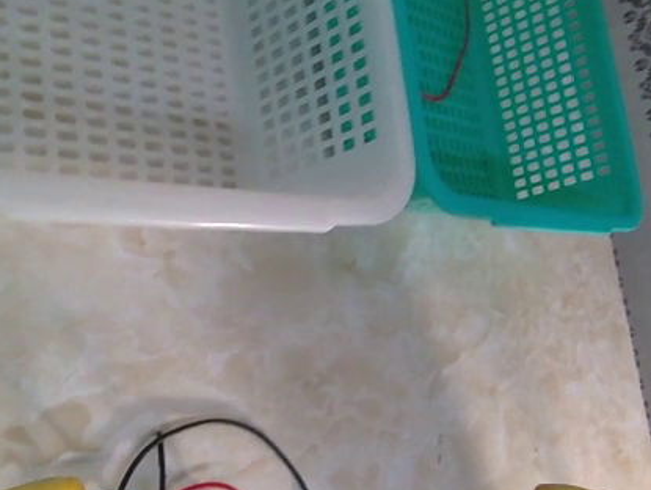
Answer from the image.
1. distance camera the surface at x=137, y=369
It's about 316 millimeters away.
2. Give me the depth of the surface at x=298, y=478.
358 millimeters, roughly.
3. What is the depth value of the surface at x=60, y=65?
Roughly 324 millimeters from the viewpoint.
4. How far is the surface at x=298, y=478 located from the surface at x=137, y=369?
I'd say 118 millimeters.
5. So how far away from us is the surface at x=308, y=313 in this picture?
395 millimeters.
